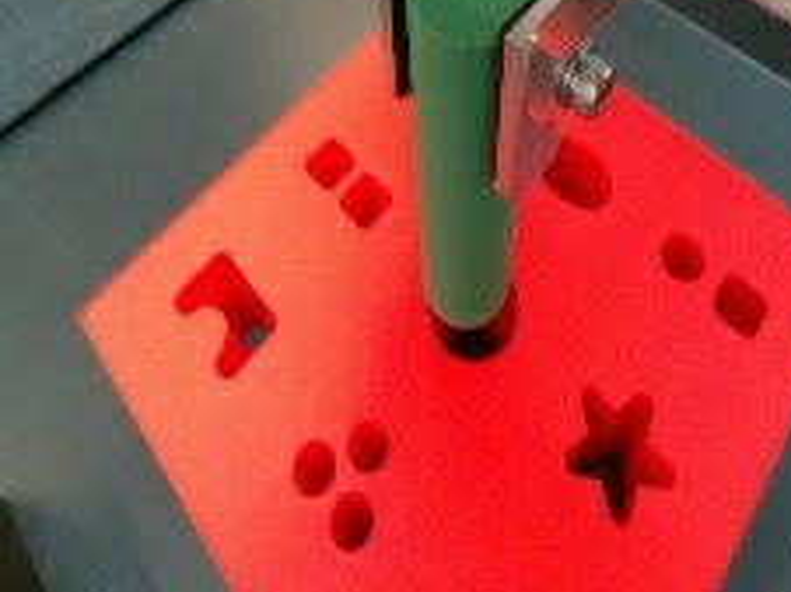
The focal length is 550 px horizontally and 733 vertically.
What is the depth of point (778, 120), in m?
0.315
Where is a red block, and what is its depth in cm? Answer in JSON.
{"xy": [365, 492], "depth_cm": 18.7}
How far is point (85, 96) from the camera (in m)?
0.349
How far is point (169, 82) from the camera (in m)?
0.350
